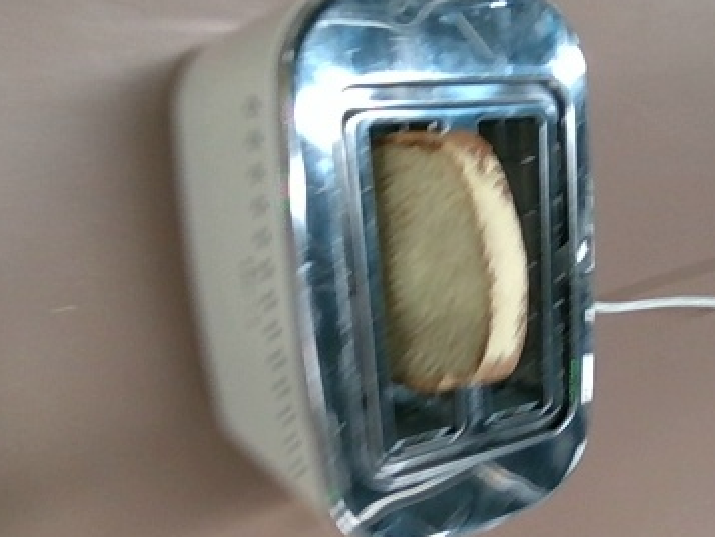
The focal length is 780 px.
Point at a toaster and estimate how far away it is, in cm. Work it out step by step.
Position in the image: (239, 301)
Edges: (287, 10), (588, 420)
Size in the image = sqrt((588 - 287)^2 + (420 - 10)^2) = 509 px
Actual size ≈ 23.5 cm
Depth = focal length * actual size / size in the image = 780 * 23.5 / 509 = 36.0 cm
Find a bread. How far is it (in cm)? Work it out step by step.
Position in the image: (447, 259)
Edges: (443, 131), (464, 387)
Size in the image = sqrt((464 - 443)^2 + (387 - 131)^2) = 257 px
Actual size ≈ 10.2 cm
Depth = focal length * actual size / size in the image = 780 * 10.2 / 257 = 31.0 cm
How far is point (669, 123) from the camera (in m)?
0.63
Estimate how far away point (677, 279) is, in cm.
67.1
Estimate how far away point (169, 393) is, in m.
0.46
